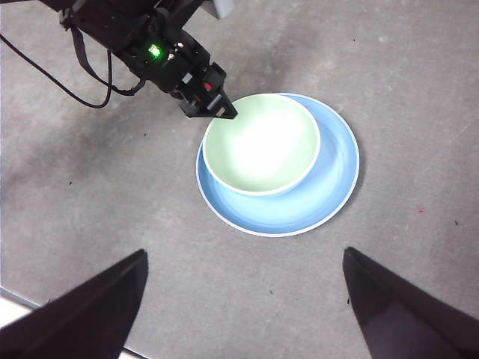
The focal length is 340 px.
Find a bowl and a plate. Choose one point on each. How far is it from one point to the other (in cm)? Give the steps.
Bowl: at (262, 142), depth ~ 44.0 cm
Plate: at (332, 187), depth ~ 41.1 cm
Gap in the image plane ~ 10.2 cm
Depth gap = 44.0 - 41.1 = 2.9 cm
Straight-line distance = sqrt(gap in the image plane**2 + depth gap**2) = sqrt(10.2**2 + 2.9**2) = 10.6 cm
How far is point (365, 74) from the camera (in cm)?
48.2
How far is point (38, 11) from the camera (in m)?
0.658
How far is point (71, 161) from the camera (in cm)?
48.9
